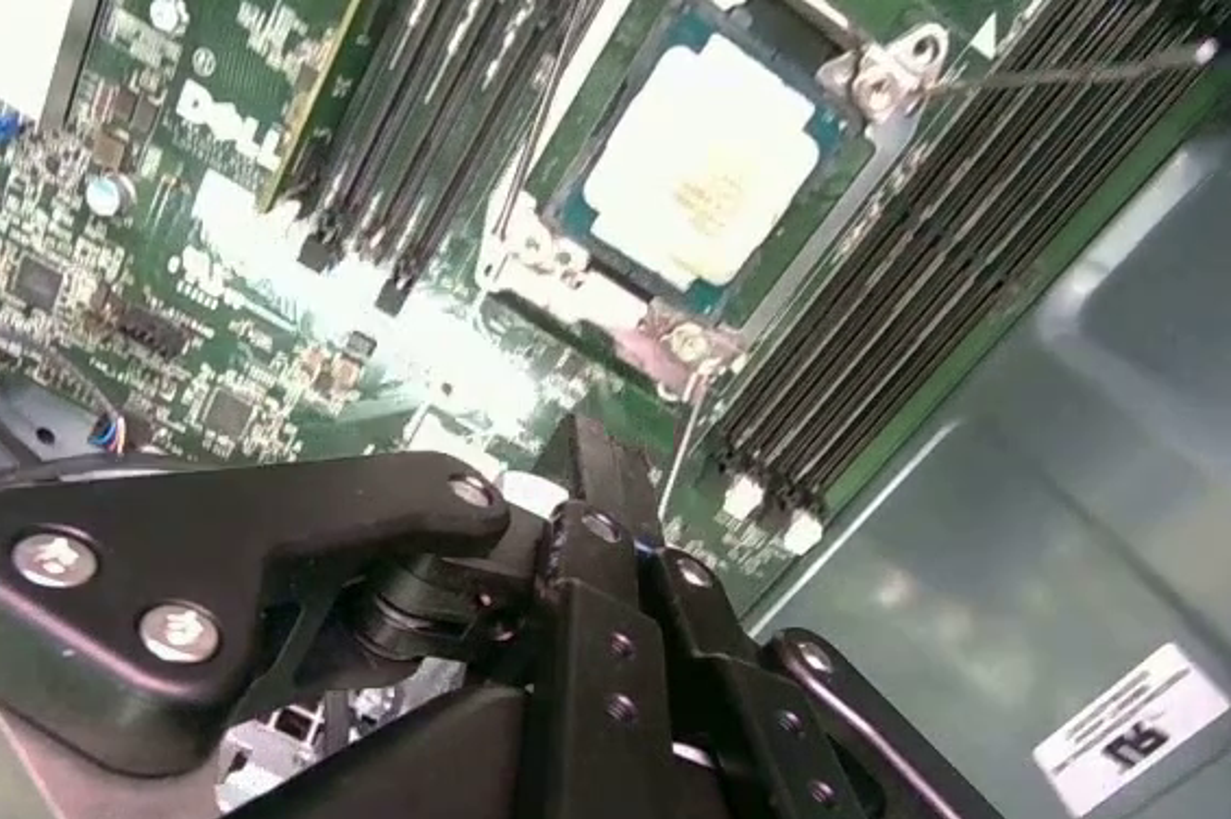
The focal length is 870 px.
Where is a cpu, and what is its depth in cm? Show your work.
Pixel: (717, 160)
Edges: (625, 114), (781, 218)
Apparent size = √((781 − 625)² + (218 − 114)²) = 187 px
Real size ≈ 4.4 cm
Depth = focal length × real size / apparent size = 870 × 4.4 / 187 = 20.5 cm
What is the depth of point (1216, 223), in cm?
18.4
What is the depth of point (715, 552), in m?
0.259
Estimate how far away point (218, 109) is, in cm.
20.5
